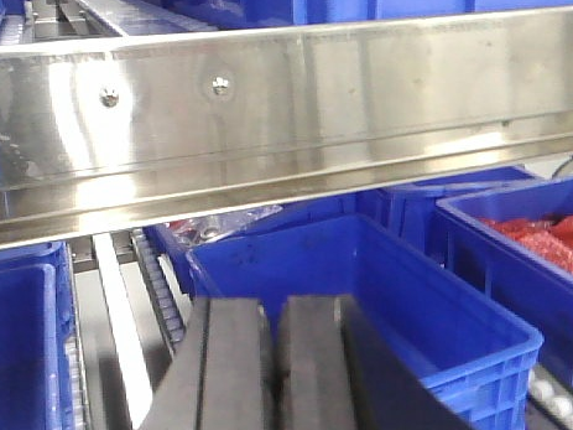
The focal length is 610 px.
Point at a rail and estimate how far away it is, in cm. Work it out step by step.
Pixel: (267, 105)
Opposite edges: (259, 31), (272, 201)
Apparent size = √((272 − 259)² + (201 − 31)²) = 170 px
True size ≈ 9.8 cm
Depth = focal length × true size ÷ apparent size = 610 × 9.8 ÷ 170 = 35.2 cm
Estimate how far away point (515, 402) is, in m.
0.724
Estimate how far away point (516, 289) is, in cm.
88.4
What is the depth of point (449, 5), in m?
0.380
